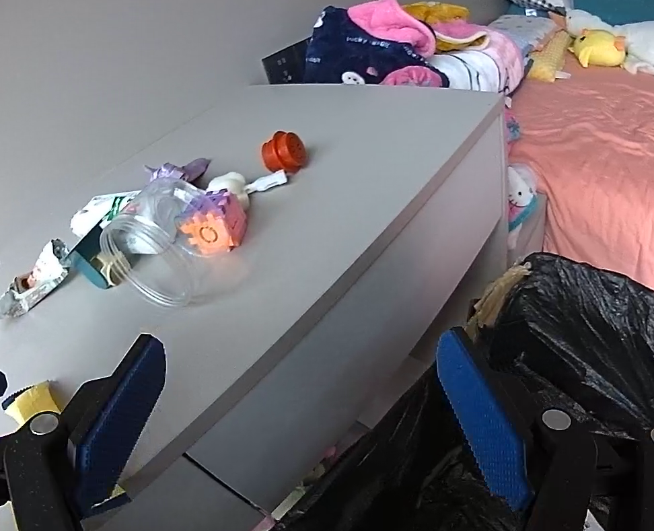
farther one between the orange cap @ [284, 151] and the spot at pixel [231, 340]: orange cap @ [284, 151]
black trash bag (x, y): [638, 349]
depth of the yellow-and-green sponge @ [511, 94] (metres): yellow-and-green sponge not found
